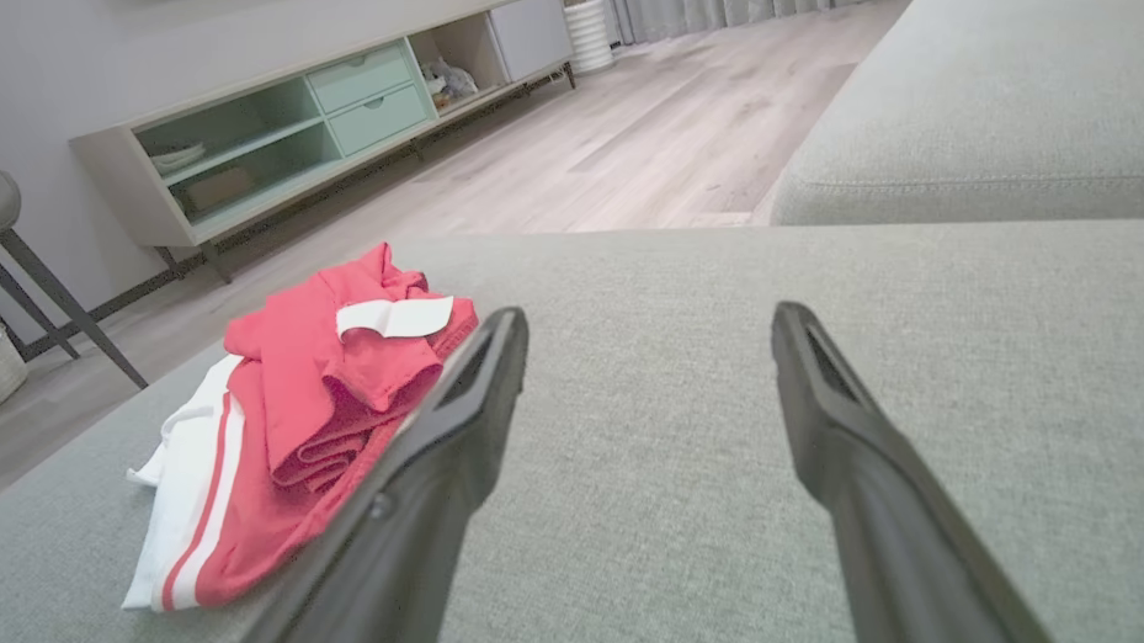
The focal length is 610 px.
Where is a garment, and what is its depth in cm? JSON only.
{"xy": [309, 407], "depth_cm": 27.5}
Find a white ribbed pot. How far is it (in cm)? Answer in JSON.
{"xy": [583, 15], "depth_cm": 316.3}
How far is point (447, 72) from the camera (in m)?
2.627
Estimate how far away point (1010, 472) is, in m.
0.187
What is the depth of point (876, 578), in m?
0.064
